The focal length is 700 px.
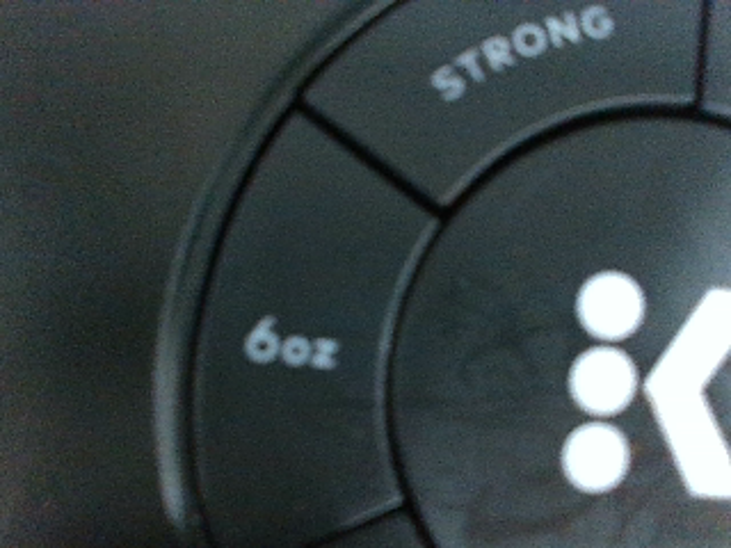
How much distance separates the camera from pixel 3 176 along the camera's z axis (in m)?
0.049

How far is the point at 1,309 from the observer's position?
48mm
